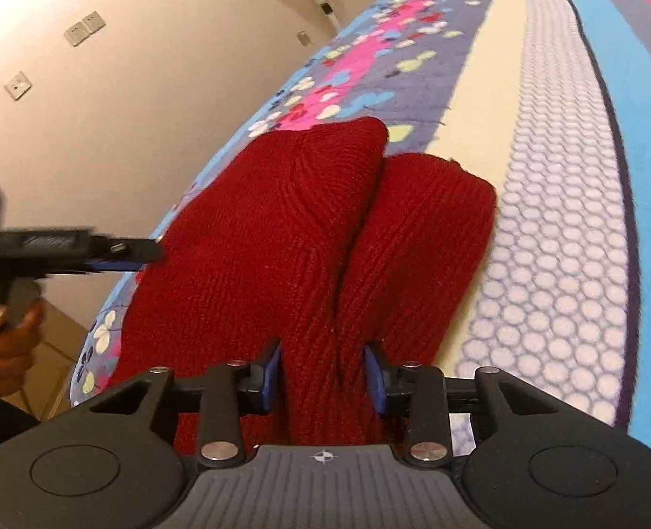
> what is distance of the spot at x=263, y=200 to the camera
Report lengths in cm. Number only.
24.4
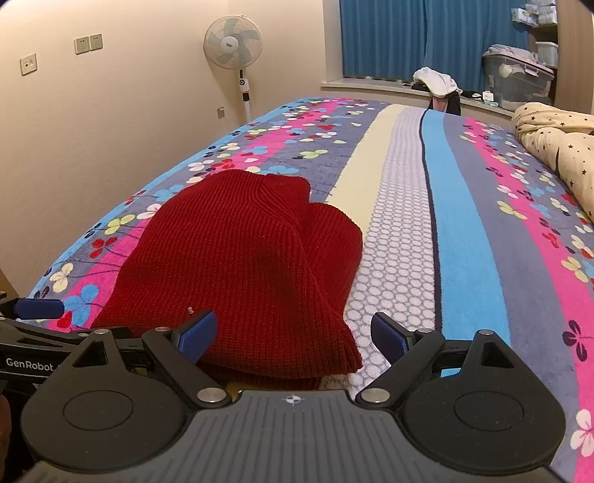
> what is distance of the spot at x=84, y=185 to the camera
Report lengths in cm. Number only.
108.6
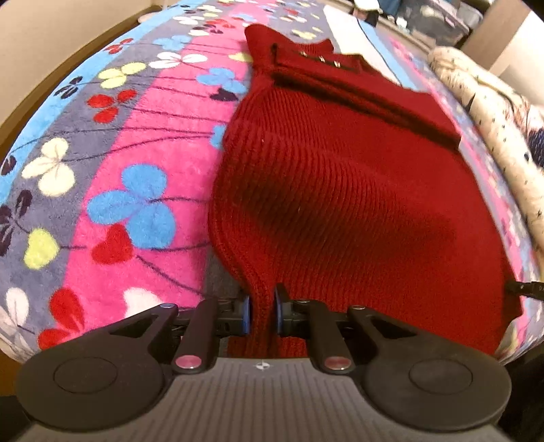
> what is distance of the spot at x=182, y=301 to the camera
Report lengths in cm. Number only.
15.9
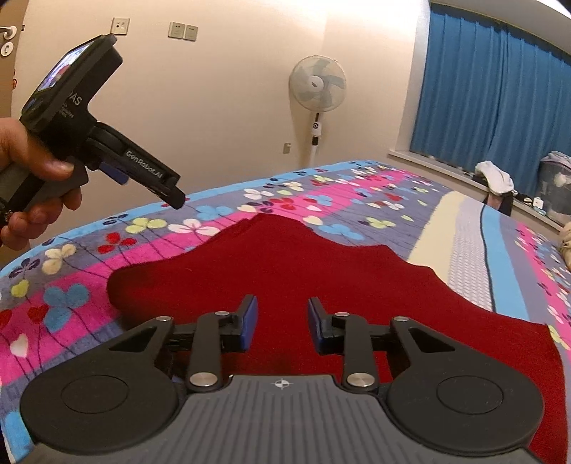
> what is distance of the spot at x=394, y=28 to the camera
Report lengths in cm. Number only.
146.0
